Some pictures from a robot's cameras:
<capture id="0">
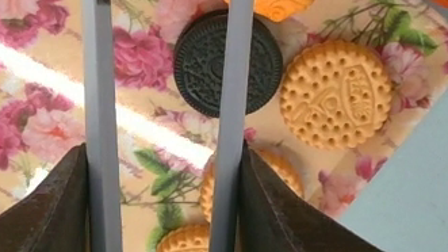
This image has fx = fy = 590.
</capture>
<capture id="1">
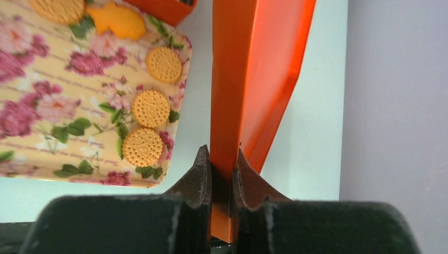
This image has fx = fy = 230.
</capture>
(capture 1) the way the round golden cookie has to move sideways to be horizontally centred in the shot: right.
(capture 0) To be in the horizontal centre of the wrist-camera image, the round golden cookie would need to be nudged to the left.
